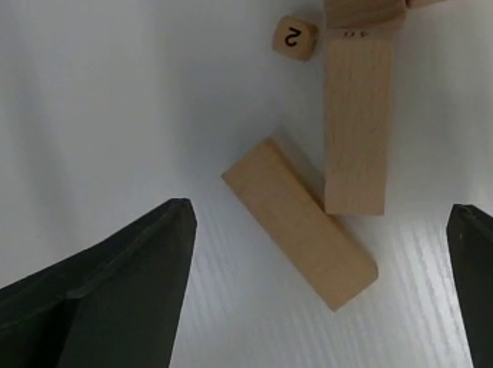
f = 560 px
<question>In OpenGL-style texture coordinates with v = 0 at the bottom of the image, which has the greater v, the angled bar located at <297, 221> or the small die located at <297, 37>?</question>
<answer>The small die</answer>
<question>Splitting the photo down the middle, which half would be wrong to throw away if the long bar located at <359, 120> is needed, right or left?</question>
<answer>Right</answer>
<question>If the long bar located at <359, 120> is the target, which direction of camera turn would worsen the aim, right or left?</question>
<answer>Left</answer>
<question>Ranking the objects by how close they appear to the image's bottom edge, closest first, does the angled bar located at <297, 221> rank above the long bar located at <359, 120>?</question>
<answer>Yes</answer>
